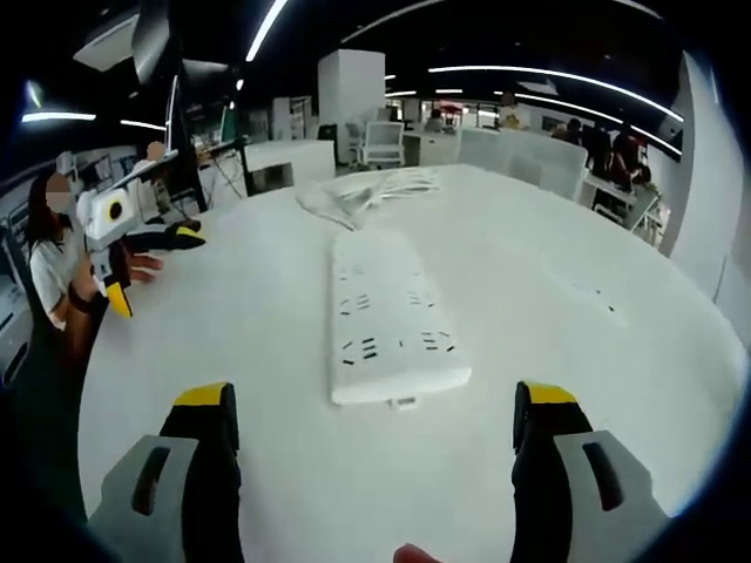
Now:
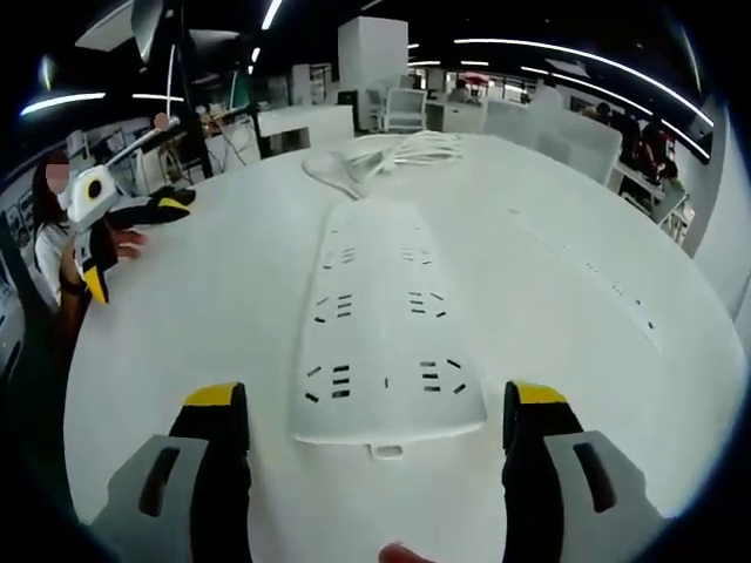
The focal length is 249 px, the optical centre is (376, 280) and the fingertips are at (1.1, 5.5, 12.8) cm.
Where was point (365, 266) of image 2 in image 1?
[369, 286]
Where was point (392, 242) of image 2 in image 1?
[387, 265]
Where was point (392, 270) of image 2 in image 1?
[390, 288]
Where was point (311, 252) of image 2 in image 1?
[321, 274]
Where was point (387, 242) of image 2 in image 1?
[386, 262]
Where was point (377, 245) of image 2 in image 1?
[378, 264]
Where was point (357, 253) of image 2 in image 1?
[363, 271]
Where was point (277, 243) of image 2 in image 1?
[290, 267]
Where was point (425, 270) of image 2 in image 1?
[417, 288]
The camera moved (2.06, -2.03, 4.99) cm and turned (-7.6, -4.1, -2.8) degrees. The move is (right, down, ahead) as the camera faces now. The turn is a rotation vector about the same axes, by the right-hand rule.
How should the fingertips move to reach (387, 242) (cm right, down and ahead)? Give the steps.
Same point in image 1: (386, 262)
Lens distortion: small
Without the rotation = (386, 262) rotated by (7.6, 4.1, 2.8) degrees = (406, 229)
Disparity in x = 406 - 387 = 19 px
Pixels from centre = 406 - 376 = 30 px
Depth = (focal length · move right - pixels from centre · move ahead) / disparity = (249 · 2.06 - 30 · 4.99) / 19 = (512.94 - 149.7) / 19 = 363.24 / 19 = 19.1 cm
Right of the camera = (x - centre x) · depth / focal length = (387 - 376) · 19.1 / 249 = 0.8 cm
Down from the camera = (y - centre y) · depth / focal length = (242 - 280) · 19.1 / 249 = -2.9 cm
From the fingertips = (right, down, depth) - fingertips = (0.8, -2.9, 19.1) - (1.1, 5.5, 12.8) = (-0.3, -8.4, 6.3) cm
Between the fingers? no
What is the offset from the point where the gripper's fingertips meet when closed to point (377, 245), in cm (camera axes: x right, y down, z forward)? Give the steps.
Same point in image 1: (378, 264)
Lens distortion: small
Without the rotation = (378, 264) rotated by (7.6, 4.1, 2.8) degrees = (398, 231)
Disparity in x = 398 - 377 = 21 px
Pixels from centre = 398 - 376 = 22 px
Depth = (focal length · move right - pixels from centre · move ahead) / disparity = (249 · 2.06 - 22 · 4.99) / 21 = (512.94 - 109.78) / 21 = 403.16 / 21 = 19.2 cm
Right of the camera = (x - centre x) · depth / focal length = (377 - 376) · 19.2 / 249 = 0.1 cm
Down from the camera = (y - centre y) · depth / focal length = (245 - 280) · 19.2 / 249 = -2.7 cm
From the fingertips = (right, down, depth) - fingertips = (0.1, -2.7, 19.2) - (1.1, 5.5, 12.8) = (-1.0, -8.2, 6.4) cm
Between the fingers? no
